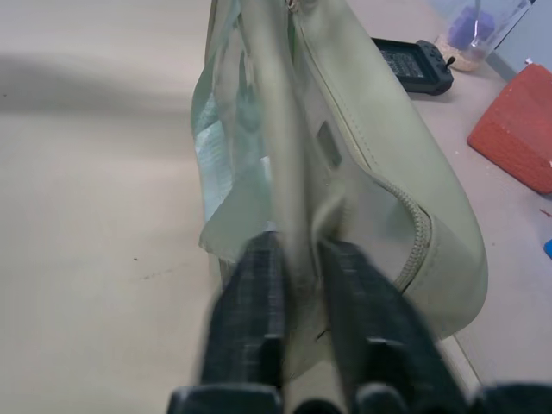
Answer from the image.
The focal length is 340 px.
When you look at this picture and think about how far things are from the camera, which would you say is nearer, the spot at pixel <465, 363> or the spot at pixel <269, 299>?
spot at pixel <269, 299>
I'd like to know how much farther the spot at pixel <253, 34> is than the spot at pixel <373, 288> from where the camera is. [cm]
5.3
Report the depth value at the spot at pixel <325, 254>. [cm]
8.8
